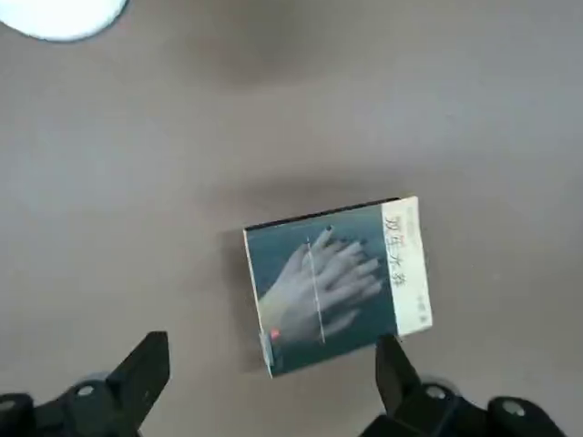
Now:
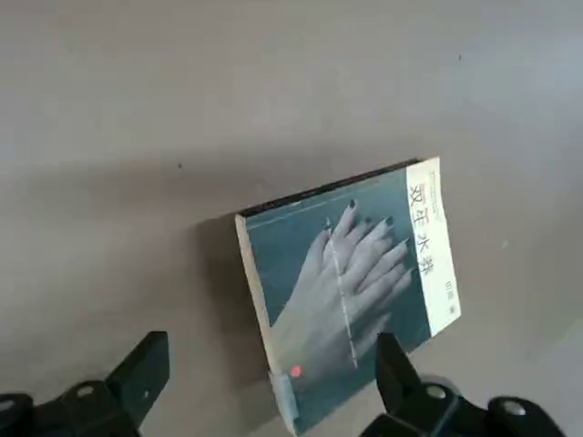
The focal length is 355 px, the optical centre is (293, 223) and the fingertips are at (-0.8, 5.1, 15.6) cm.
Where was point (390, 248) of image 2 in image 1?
[361, 262]
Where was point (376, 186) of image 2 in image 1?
[354, 215]
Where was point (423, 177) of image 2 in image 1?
[399, 212]
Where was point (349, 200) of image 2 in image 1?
[326, 225]
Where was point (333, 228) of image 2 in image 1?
[312, 243]
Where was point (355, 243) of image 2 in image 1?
[330, 255]
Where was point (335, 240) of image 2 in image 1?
[313, 252]
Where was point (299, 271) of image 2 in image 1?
[282, 269]
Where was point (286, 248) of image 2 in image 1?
[274, 253]
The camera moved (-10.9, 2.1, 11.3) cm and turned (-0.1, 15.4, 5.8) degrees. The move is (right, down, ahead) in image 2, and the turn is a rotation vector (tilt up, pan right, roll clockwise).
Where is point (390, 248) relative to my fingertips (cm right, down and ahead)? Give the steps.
In image 1: (361, 262)
Lens distortion: small
With the camera's turn undone = (361, 262) rotated by (0.1, -15.4, -5.8) degrees = (268, 259)
Disparity in x = 268 - 390 = -122 px
Pixels from centre = 268 - 293 = -25 px
Depth = (focal length * move right - pixels from centre * move ahead) / disparity = (355 * (-10.9) - (-25) * 11.3) / (-122) = (-3869.5 - (-282.5)) / (-122) = -3587 / (-122) = 29.4 cm
Right of the camera = (x - centre x) * depth / focal length = (390 - 293) * 29.4 / 355 = 8.0 cm
Down from the camera = (y - centre y) * depth / focal length = (248 - 223) * 29.4 / 355 = 2.1 cm
From the fingertips = (right, down, depth) - fingertips = (8.0, 2.1, 29.4) - (-0.8, 5.1, 15.6) = (8.8, -3.0, 13.8) cm
Between the fingers? no
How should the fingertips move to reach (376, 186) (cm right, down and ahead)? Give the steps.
In image 1: (354, 215)
Lens distortion: small
With the camera's turn undone = (354, 215) rotated by (0.1, -15.4, -5.8) degrees = (257, 213)
Disparity in x = 257 - 376 = -119 px
Pixels from centre = 257 - 293 = -36 px
Depth = (focal length * move right - pixels from centre * move ahead) / disparity = (355 * (-10.9) - (-36) * 11.3) / (-119) = (-3869.5 - (-406.8)) / (-119) = -3462.7 / (-119) = 29.1 cm
Right of the camera = (x - centre x) * depth / focal length = (376 - 293) * 29.1 / 355 = 6.8 cm
Down from the camera = (y - centre y) * depth / focal length = (186 - 223) * 29.1 / 355 = -3.0 cm
From the fingertips = (right, down, depth) - fingertips = (6.8, -3.0, 29.1) - (-0.8, 5.1, 15.6) = (7.6, -8.1, 13.5) cm
Between the fingers? no
